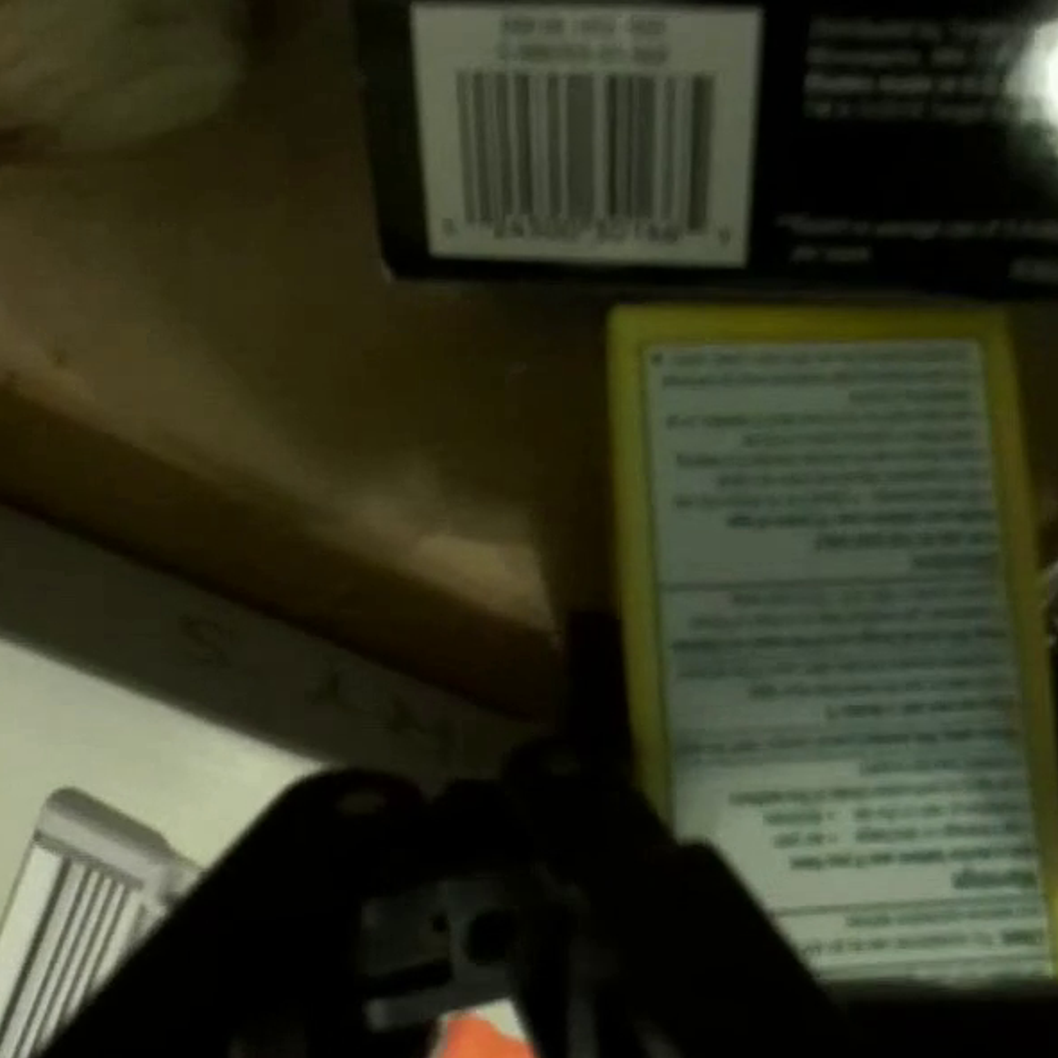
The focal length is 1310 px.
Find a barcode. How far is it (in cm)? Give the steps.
Location: (589, 104)
Edges: (421, 132), (752, 138)
Span in the image = √((752 − 421)² + (138 − 132)²) = 331 px
Actual span ≈ 3.4 cm
Distance from the camera = focal length × actual span / span in the image = 1310 × 3.4 / 331 = 13.5 cm
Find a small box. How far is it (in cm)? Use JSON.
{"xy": [980, 86], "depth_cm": 12.8}
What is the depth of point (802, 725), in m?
0.142
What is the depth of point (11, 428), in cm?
17.5
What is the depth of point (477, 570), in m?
0.184
